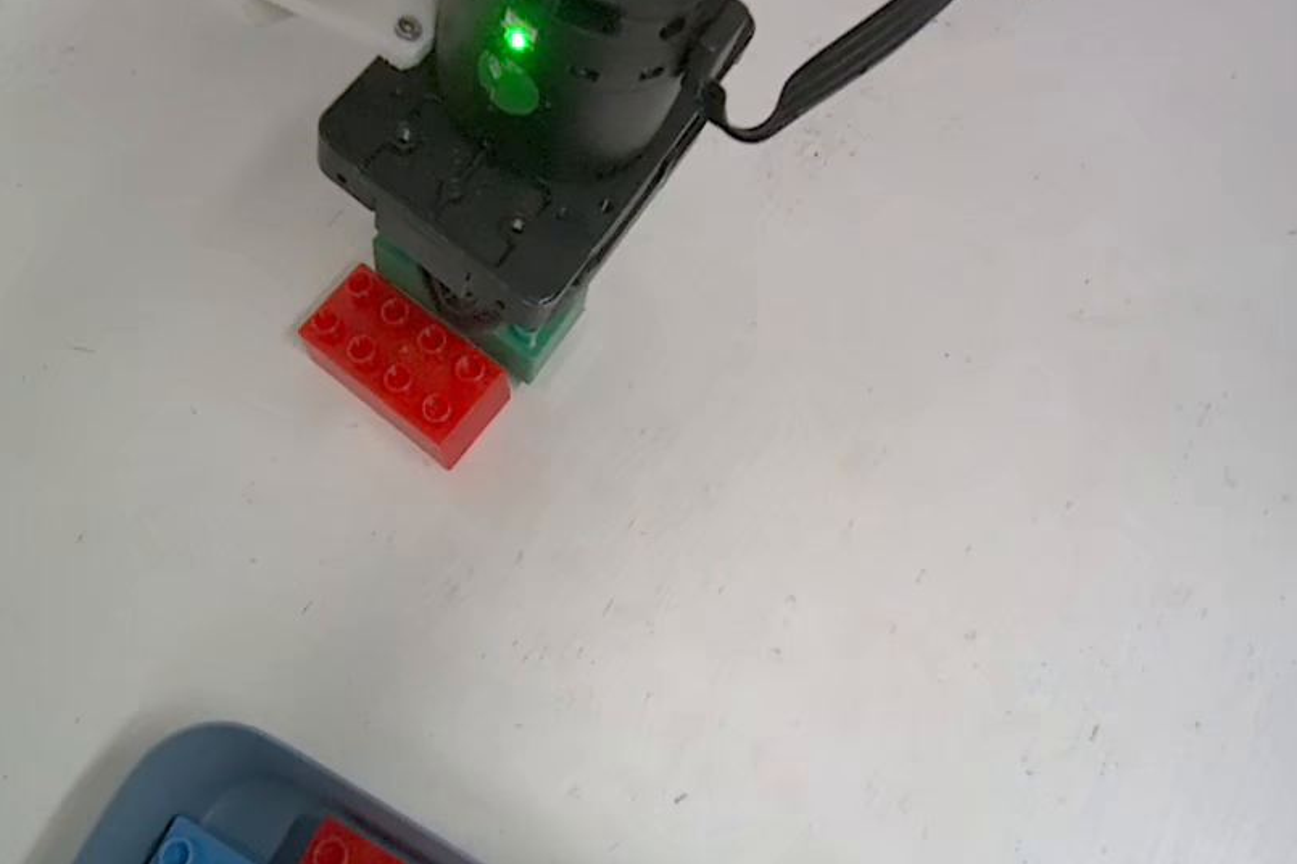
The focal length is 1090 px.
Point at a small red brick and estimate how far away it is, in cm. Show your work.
Position in the image: (414, 369)
Endpoints: (329, 298), (484, 426)
Apparent span = sqrt((484 - 329)**2 + (426 - 298)**2) = 201 px
True span ~ 6.8 cm
Distance from the camera = focal length * true span / apparent span = 1090 * 6.8 / 201 = 36.9 cm
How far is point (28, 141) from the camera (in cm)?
41.5
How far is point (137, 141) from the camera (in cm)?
41.3
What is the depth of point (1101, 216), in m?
0.381
